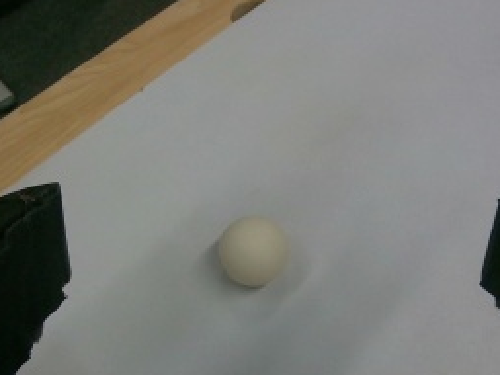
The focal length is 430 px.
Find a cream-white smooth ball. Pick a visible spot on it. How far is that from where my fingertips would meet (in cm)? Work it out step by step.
Where the fingertips would meet: pixel (272, 214), depth ≈ 11.4 cm
Cream-white smooth ball: pixel (252, 241), depth ≈ 23.0 cm
Ahead = object depth - fingertip depth = 23.0 - 11.4 = 11.6 cm
Right of the fingertips ≈ -0.1 cm
Down from the fingertips ≈ 2.2 cm
Total distance = √(ahead² + right² + down²) = √(11.6² + (-0.1)² + 2.2²) = 11.8 cm
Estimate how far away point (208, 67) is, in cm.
36.3
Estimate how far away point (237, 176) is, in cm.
29.8
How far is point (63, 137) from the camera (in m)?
0.368
